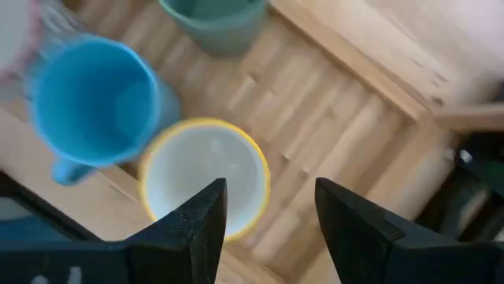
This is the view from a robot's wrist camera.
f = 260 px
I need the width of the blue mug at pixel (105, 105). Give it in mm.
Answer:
89 mm
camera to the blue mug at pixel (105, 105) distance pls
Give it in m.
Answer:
0.249 m
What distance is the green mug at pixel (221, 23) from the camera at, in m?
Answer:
0.173 m
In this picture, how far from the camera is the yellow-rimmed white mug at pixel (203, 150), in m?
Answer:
0.174 m
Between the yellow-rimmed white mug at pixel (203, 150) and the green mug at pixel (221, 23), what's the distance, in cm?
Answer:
8.7 cm
